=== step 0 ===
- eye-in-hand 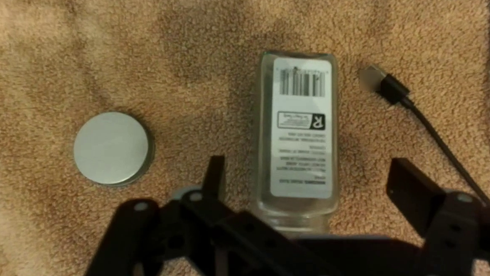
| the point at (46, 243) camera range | 176 mm |
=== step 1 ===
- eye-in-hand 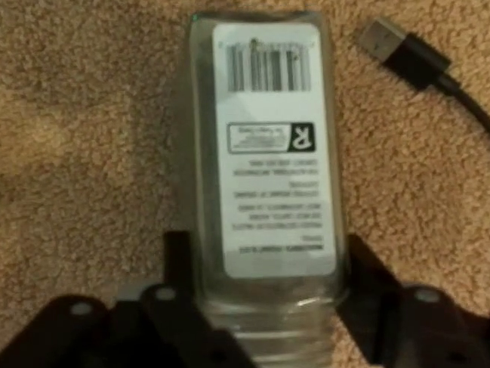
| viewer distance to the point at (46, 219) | 178 mm |
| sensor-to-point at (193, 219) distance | 155 mm |
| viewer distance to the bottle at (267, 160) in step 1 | 153 mm |
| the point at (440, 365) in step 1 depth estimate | 99 mm |
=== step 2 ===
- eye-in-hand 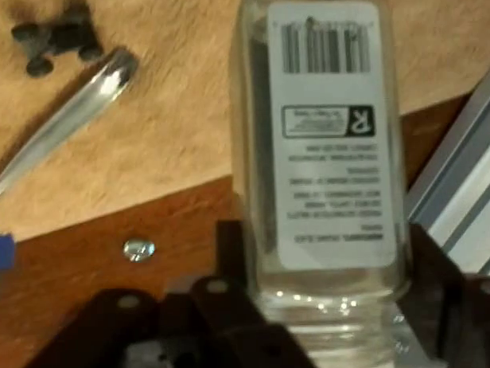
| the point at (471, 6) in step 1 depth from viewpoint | 220 mm |
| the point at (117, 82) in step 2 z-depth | 306 mm |
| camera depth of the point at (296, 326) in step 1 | 153 mm |
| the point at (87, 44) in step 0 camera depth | 198 mm |
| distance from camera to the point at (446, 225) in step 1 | 204 mm |
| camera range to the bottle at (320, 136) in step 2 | 153 mm |
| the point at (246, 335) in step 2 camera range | 100 mm |
